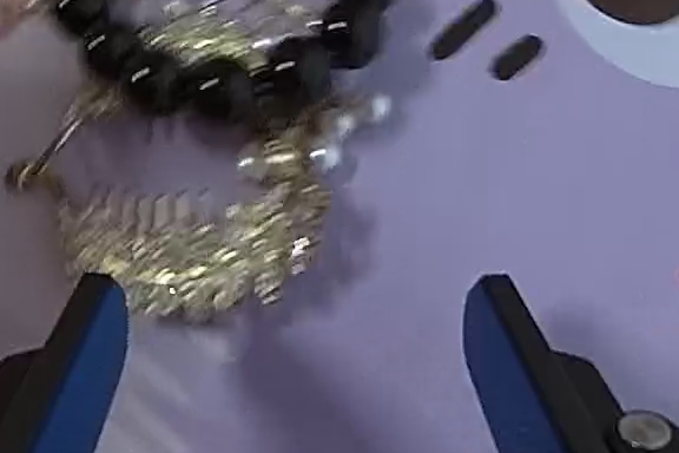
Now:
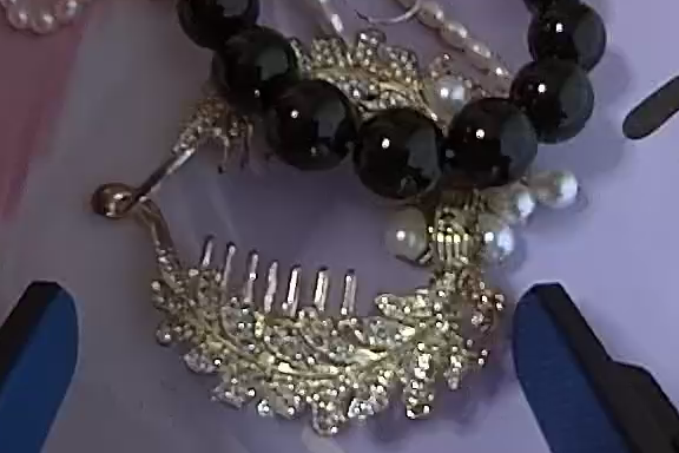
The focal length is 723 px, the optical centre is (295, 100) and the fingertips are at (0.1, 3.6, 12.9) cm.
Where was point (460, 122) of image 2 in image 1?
[269, 61]
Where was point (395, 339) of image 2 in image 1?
[245, 238]
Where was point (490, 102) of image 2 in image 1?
[294, 42]
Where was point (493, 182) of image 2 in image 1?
[302, 105]
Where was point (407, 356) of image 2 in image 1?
[256, 251]
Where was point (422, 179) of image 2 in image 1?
[246, 112]
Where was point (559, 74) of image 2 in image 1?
[354, 15]
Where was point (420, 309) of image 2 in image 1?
[261, 212]
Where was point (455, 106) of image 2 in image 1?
[264, 51]
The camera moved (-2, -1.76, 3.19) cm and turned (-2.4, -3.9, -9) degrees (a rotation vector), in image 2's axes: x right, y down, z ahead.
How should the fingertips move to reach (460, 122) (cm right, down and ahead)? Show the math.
Match in image 1: (269, 61)
Lens distortion: small
Without the rotation = (269, 61) rotated by (2.4, 3.9, 9) degrees = (327, 31)
Disparity in x = 327 - 460 = -133 px
Pixels from centre = 327 - 295 = 32 px
Depth = (focal length * move right - pixels from centre * move ahead) / disparity = (723 * (-2) - 32 * 3.19) / (-133) = (-1446 - 102.08) / (-133) = -1548.08 / (-133) = 11.6 cm
Right of the camera = (x - centre x) * depth / focal length = (460 - 295) * 11.6 / 723 = 2.6 cm
Down from the camera = (y - centre y) * depth / focal length = (122 - 100) * 11.6 / 723 = 0.4 cm
From the fingertips = (right, down, depth) - fingertips = (2.6, 0.4, 11.6) - (0.1, 3.6, 12.9) = (2.5, -3.2, -1.3) cm
Between the fingers? no
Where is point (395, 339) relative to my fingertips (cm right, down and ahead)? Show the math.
Match in image 1: (245, 238)
Lens distortion: small
Without the rotation = (245, 238) rotated by (2.4, 3.9, 9) degrees = (276, 201)
Disparity in y = 201 - 339 = -138 px
Pixels from centre = 201 - 100 = 101 px
Depth = (focal length * move down - pixels from centre * move ahead) / disparity = (723 * (-1.76) - 101 * 3.19) / (-138) = (-1272.48 - 322.19) / (-138) = -1594.67 / (-138) = 11.6 cm
Right of the camera ~ 1.7 cm
Down from the camera ~ 4.0 cm
From the fingertips = (right, down, depth) - fingertips = (1.7, 4.0, 11.6) - (0.1, 3.6, 12.9) = (1.6, 0.4, -1.3) cm
Between the fingers? yes
